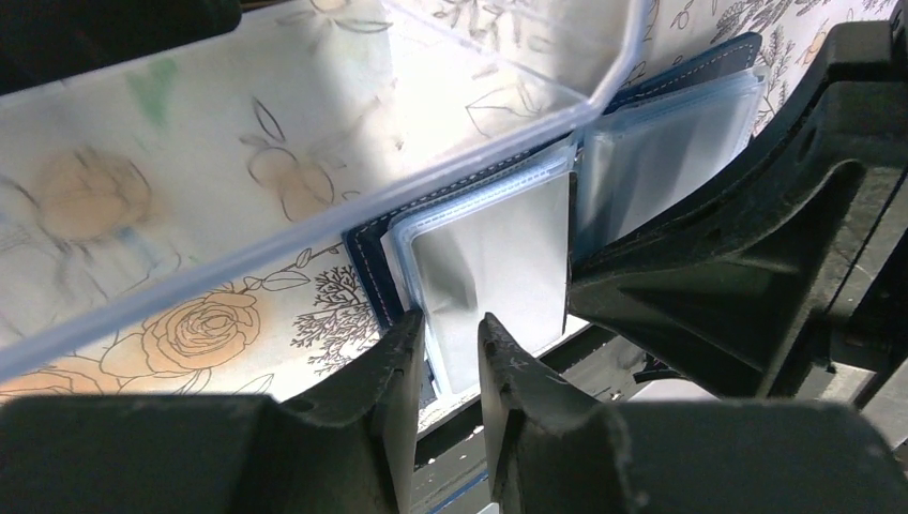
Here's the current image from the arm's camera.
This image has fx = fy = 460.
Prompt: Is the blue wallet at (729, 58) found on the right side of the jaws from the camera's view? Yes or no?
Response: yes

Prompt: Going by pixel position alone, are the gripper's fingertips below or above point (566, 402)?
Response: above

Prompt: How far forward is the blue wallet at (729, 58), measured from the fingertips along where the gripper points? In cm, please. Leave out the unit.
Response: 8.1

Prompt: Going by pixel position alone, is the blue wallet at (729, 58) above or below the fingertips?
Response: above

